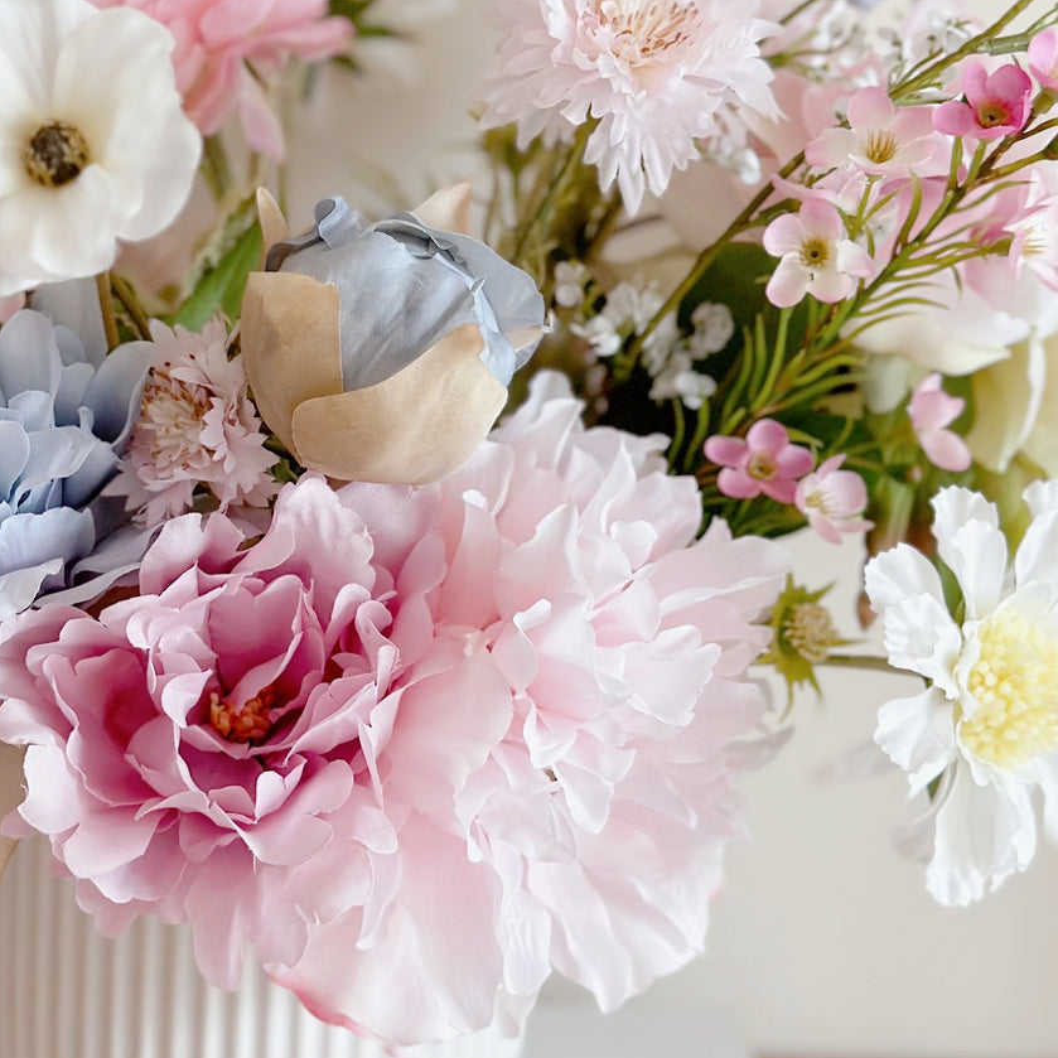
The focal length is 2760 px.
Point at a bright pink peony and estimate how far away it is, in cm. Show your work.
Position in the image: (411, 729)
Edge pixels: (32, 790), (748, 680)
Size in pixels = sqrt((748 - 32)**2 + (790 - 680)**2) = 724 px
Physical size ~ 17.1 cm
Distance from the camera = focal length * physical size / size in pixels = 2760 * 17.1 / 724 = 65.2 cm
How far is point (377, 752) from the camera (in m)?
0.641
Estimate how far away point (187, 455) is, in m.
0.655
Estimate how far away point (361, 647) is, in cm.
65.8
